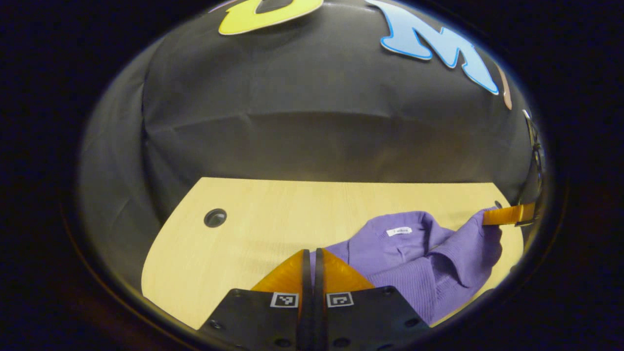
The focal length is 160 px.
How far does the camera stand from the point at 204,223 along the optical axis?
0.27 metres

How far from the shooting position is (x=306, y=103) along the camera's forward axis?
0.30m

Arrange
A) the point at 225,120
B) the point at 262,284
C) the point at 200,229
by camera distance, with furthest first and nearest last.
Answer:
1. the point at 225,120
2. the point at 200,229
3. the point at 262,284

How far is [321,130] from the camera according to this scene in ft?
1.10

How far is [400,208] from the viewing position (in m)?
0.31

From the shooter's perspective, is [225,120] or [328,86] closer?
[328,86]

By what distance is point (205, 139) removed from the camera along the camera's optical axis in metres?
0.37

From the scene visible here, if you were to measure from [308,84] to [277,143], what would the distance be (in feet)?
0.56

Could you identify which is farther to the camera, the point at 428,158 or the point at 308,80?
the point at 428,158

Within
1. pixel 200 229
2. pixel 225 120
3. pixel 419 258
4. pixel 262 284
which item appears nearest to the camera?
pixel 262 284

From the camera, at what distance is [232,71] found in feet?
0.83

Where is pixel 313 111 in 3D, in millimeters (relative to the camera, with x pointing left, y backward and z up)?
(-4, -309, 154)

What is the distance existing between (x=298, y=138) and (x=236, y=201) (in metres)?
0.22

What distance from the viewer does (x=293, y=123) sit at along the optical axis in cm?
32.9

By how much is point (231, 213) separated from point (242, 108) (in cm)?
27.4

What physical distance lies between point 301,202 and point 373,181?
203mm

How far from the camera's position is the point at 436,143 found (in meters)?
0.30

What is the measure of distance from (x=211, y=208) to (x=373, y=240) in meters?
0.35

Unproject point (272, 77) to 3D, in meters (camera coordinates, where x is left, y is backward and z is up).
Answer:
(0.083, -0.264, 0.236)

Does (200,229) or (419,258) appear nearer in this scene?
(419,258)

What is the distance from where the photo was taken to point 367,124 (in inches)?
12.16

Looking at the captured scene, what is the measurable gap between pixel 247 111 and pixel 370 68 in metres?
0.29

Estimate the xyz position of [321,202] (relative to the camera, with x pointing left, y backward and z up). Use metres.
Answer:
(-0.020, -0.335, -0.068)
